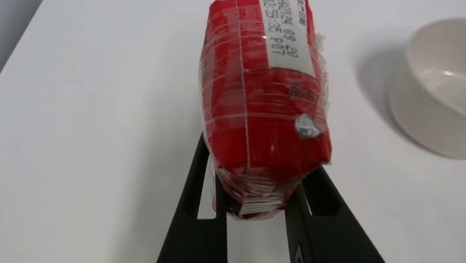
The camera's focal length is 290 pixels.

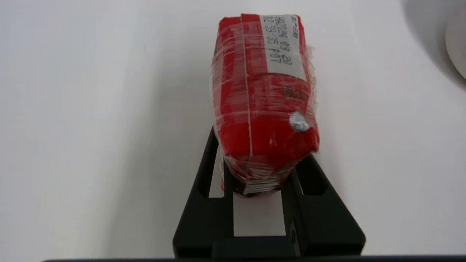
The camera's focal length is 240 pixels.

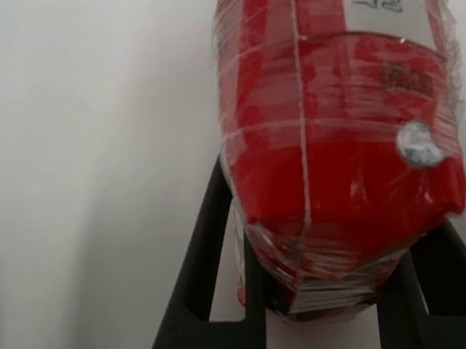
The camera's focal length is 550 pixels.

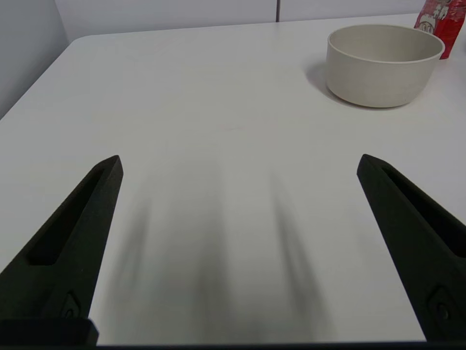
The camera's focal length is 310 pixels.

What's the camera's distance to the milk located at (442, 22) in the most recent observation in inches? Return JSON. {"answer_in": 15.9}
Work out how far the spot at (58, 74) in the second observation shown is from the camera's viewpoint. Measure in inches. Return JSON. {"answer_in": 6.8}
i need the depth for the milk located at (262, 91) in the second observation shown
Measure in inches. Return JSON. {"answer_in": 2.5}
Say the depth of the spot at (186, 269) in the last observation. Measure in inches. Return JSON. {"answer_in": 8.0}
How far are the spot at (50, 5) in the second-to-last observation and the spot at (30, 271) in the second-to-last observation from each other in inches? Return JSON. {"answer_in": 3.6}
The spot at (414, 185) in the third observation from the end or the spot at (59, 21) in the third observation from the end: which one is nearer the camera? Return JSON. {"answer": "spot at (414, 185) in the third observation from the end"}
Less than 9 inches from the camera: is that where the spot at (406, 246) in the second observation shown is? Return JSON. {"answer": true}
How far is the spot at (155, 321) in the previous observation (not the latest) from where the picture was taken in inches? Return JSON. {"answer_in": 5.6}
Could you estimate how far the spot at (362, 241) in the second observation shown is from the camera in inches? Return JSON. {"answer_in": 2.5}
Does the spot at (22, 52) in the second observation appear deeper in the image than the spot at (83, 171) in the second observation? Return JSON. {"answer": true}
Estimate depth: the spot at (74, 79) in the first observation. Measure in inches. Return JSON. {"answer_in": 11.7}
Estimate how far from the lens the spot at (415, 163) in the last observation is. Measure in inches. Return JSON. {"answer_in": 10.8}
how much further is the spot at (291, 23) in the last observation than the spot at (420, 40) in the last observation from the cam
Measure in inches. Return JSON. {"answer_in": 8.6}
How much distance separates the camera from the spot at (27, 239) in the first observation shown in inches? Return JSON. {"answer_in": 7.9}
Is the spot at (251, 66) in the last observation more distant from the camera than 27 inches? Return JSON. {"answer": false}
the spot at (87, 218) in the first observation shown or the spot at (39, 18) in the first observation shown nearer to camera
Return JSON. {"answer": "spot at (87, 218) in the first observation shown"}
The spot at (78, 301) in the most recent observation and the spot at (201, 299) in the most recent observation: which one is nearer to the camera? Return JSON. {"answer": "spot at (78, 301) in the most recent observation"}
